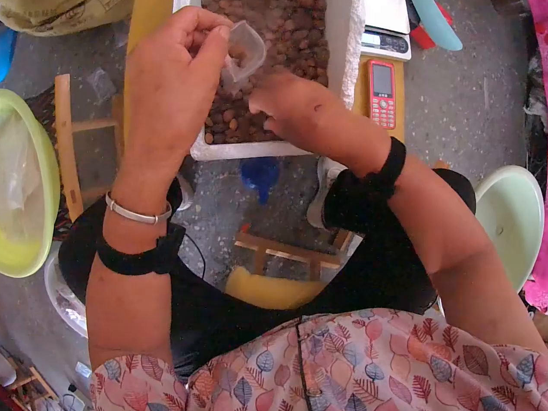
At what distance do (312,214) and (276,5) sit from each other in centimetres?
56.2

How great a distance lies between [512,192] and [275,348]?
646 millimetres

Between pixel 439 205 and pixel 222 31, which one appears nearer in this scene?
pixel 222 31

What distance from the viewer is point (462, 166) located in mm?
831

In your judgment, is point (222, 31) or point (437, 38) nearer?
point (222, 31)

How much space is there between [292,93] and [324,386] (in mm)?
301

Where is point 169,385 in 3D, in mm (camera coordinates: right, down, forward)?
(-106, 183, 206)

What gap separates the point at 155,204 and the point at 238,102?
0.224 metres

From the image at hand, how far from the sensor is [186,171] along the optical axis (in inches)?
26.83

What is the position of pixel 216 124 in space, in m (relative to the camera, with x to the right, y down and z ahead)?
(-0.080, -0.113, 0.351)

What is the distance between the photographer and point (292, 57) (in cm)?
33.8

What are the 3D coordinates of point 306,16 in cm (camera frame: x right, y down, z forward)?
(4.6, -27.4, 30.9)

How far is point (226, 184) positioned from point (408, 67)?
695 mm

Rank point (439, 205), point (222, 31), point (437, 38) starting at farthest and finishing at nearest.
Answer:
point (437, 38)
point (439, 205)
point (222, 31)

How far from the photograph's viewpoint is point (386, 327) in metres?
0.260

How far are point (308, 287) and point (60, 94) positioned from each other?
60.6 centimetres

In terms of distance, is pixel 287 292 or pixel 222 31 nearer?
pixel 222 31

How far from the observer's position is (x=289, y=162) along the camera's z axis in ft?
2.448

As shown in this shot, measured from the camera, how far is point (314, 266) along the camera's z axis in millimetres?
779

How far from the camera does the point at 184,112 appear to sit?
0.537ft

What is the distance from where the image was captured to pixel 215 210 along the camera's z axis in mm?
745

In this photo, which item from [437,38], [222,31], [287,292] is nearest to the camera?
[222,31]

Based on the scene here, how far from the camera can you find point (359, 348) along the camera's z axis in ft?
0.782
